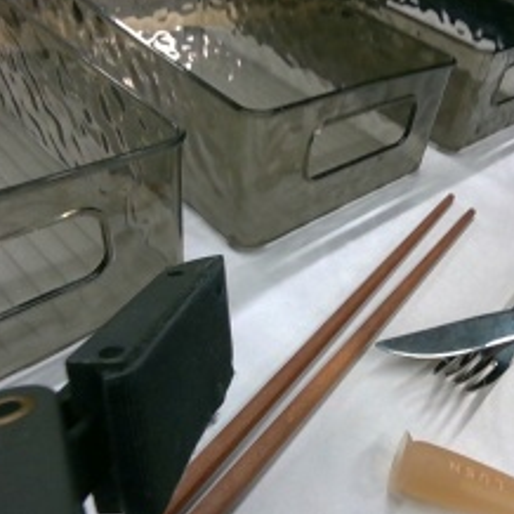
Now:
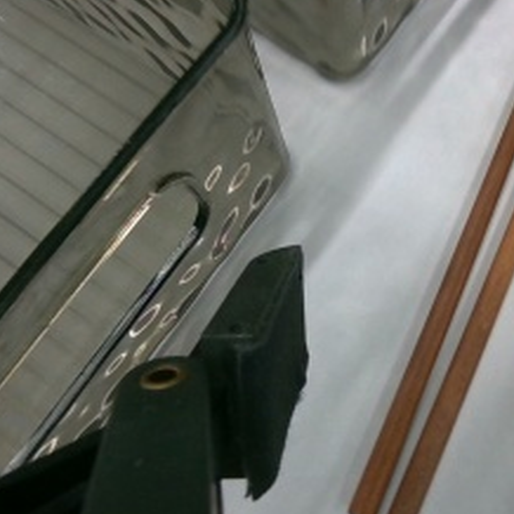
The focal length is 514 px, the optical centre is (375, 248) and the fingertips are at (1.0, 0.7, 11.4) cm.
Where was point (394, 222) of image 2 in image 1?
[247, 340]
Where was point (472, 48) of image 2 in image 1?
[339, 255]
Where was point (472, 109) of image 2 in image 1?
[328, 289]
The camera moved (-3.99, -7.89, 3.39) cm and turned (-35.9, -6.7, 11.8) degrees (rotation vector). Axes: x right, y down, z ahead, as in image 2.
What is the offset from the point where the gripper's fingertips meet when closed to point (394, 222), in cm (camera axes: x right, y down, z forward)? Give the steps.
Same point in image 1: (247, 340)
Lens distortion: small
Without the rotation = (247, 340) rotated by (35.9, 6.7, -11.8) degrees = (291, 25)
Shift in y = 25 - 222 = -197 px
Pixels from centre = 25 - 248 = -223 px
Depth = (focal length × move down - pixels from centre × move ahead) / shift = (514 × (-7.89) - (-223) × 3.39) / (-197) = (-4055.46 - (-755.97)) / (-197) = -3299.49 / (-197) = 16.7 cm
Right of the camera = (x - centre x) × depth / focal length = (394 - 375) × 16.7 / 514 = 0.6 cm
Down from the camera = (y - centre y) × depth / focal length = (222 - 248) × 16.7 / 514 = -0.8 cm
From the fingertips = (right, down, depth) - fingertips = (0.6, -0.8, 16.7) - (1.0, 0.7, 11.4) = (-0.4, -1.5, 5.3) cm
Between the fingers? no
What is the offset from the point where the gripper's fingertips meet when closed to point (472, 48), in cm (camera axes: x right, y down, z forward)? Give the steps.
Same point in image 1: (339, 255)
Lens distortion: small
Without the rotation = (339, 255) rotated by (35.9, 6.7, -11.8) degrees = (363, -108)
Shift in y = -108 - 48 = -156 px
Pixels from centre = -108 - 248 = -356 px
Depth = (focal length × move down - pixels from centre × move ahead) / shift = (514 × (-7.89) - (-356) × 3.39) / (-156) = (-4055.46 - (-1206.84)) / (-156) = -2848.62 / (-156) = 18.3 cm
Right of the camera = (x - centre x) × depth / focal length = (472 - 375) × 18.3 / 514 = 3.5 cm
Down from the camera = (y - centre y) × depth / focal length = (48 - 248) × 18.3 / 514 = -7.1 cm
From the fingertips = (right, down, depth) - fingertips = (3.5, -7.1, 18.3) - (1.0, 0.7, 11.4) = (2.5, -7.8, 6.9) cm
Between the fingers? no
